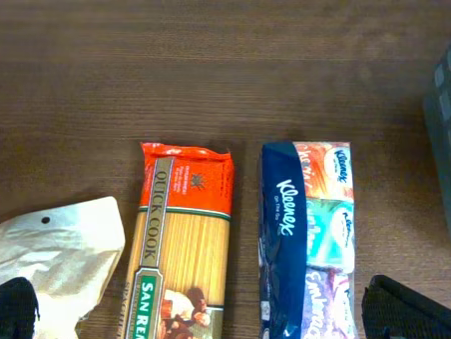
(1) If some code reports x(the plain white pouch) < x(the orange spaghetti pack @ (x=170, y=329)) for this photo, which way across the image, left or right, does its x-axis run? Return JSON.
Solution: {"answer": "right"}
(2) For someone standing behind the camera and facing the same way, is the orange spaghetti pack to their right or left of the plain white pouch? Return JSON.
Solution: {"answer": "right"}
